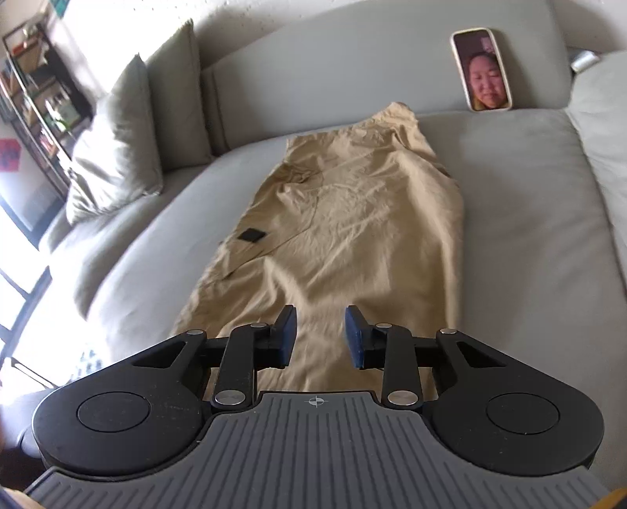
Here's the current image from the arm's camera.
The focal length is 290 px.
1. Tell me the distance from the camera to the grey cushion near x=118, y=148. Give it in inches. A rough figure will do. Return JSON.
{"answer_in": 29}
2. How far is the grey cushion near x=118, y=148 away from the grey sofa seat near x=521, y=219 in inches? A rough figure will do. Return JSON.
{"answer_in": 40}
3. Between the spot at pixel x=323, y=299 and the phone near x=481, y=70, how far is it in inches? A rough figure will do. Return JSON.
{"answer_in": 19}
